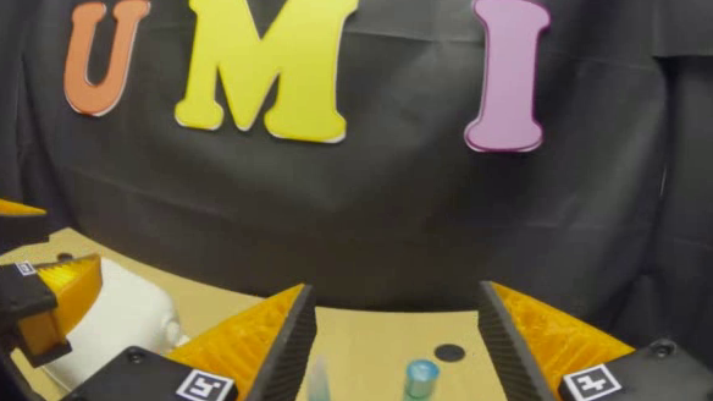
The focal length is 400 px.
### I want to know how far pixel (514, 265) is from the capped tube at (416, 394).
52.1 centimetres

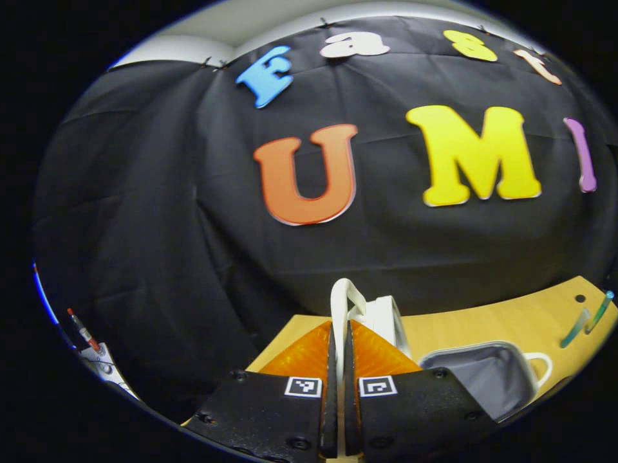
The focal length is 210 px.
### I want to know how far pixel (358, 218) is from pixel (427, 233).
18.6 centimetres

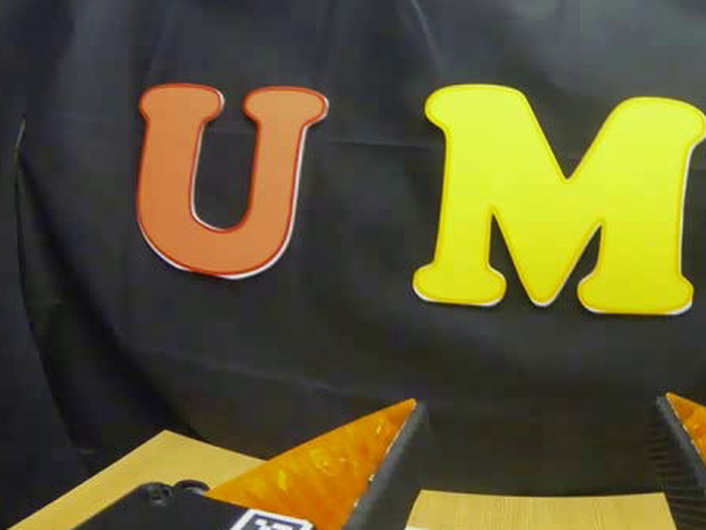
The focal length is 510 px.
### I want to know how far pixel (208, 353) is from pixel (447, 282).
36.5 centimetres

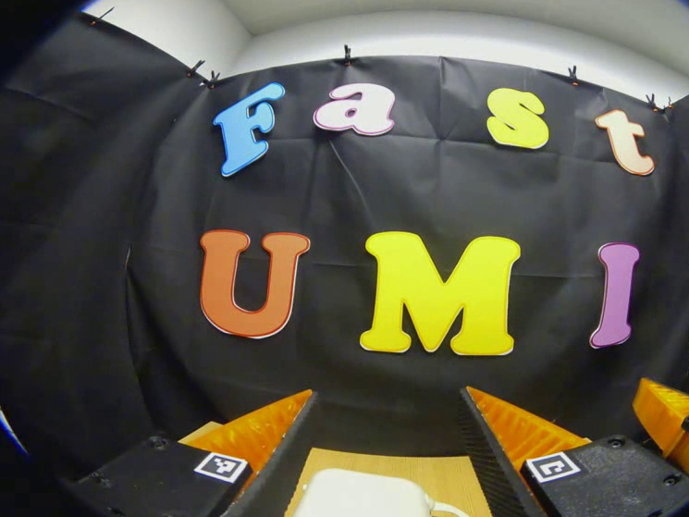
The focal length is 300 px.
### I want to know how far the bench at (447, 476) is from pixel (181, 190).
108.0 centimetres

